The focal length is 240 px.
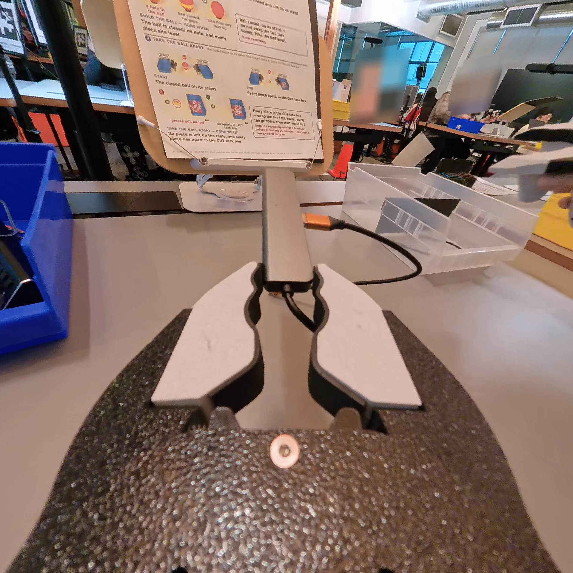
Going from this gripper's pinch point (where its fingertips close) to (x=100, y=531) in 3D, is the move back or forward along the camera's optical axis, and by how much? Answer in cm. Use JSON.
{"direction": "back", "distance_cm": 10.4}

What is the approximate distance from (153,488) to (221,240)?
0.38 meters

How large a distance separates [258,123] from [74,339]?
1.301 feet

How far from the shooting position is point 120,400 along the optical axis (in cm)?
6.2

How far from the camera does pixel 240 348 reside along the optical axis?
0.08 metres

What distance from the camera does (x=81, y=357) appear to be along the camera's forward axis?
214mm

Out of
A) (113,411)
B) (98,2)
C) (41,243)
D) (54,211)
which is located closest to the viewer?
(113,411)

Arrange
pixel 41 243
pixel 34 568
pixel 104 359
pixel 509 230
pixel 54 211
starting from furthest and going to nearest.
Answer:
pixel 509 230 → pixel 54 211 → pixel 104 359 → pixel 41 243 → pixel 34 568

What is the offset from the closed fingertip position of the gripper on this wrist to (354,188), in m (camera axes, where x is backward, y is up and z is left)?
(-0.375, 0.200, -0.147)

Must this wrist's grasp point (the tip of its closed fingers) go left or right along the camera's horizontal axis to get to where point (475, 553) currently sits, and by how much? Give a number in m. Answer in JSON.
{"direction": "right", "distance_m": 0.030}

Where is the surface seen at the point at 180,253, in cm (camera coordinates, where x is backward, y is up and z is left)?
(-35.5, 4.9, 15.6)

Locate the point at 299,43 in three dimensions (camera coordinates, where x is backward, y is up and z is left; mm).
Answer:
(-412, 417, -23)

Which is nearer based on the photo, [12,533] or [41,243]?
[12,533]

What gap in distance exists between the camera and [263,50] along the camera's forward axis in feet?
1.27

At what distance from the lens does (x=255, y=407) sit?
20.2 centimetres

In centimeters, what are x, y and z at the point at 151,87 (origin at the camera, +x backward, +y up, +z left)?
(-32.4, 26.9, 18.3)

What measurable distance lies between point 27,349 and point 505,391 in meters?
0.46

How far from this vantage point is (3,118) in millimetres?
1299

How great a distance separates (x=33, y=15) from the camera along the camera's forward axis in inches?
61.22

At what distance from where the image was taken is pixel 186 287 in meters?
0.30

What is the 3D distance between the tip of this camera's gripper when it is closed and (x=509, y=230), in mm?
503

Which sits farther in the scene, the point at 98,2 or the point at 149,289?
the point at 98,2

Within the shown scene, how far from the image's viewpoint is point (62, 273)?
0.812 ft

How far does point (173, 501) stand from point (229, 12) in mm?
546

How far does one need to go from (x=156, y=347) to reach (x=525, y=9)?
876.9cm

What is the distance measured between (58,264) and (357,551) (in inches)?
12.24

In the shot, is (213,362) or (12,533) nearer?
(213,362)
